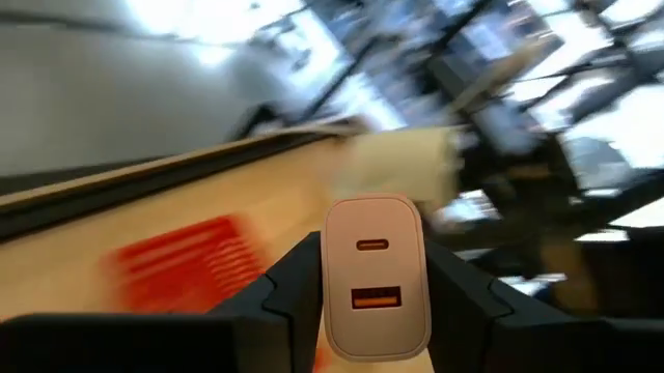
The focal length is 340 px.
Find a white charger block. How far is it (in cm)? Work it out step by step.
Location: (376, 275)
Opposite edges: (322, 283), (427, 275)
Apparent size = √((427 - 322)² + (283 - 275)²) = 105 px
Actual size ≈ 2.7 cm
Depth = focal length × actual size / apparent size = 340 × 2.7 / 105 = 8.7 cm
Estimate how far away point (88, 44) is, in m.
1.480
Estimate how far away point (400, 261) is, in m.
0.085
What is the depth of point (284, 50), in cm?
276.1
